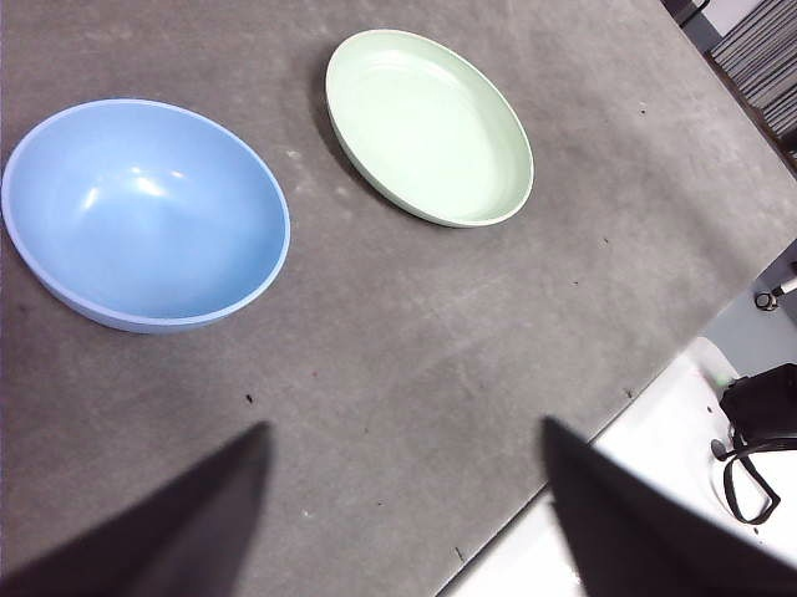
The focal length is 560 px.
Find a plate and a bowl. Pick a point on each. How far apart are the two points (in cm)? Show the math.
Plate: at (427, 124), depth ≈ 50.1 cm
Bowl: at (146, 214), depth ≈ 33.2 cm
Difference across the image ≈ 20.0 cm
Depth difference = 50.1 − 33.2 = 16.9 cm
Straight-line distance = √(difference across the image² + depth difference²) = √(20.0² + 16.9²) = 26.2 cm
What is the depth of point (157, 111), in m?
0.32
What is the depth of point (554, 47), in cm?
68.1
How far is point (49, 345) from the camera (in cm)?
28.9
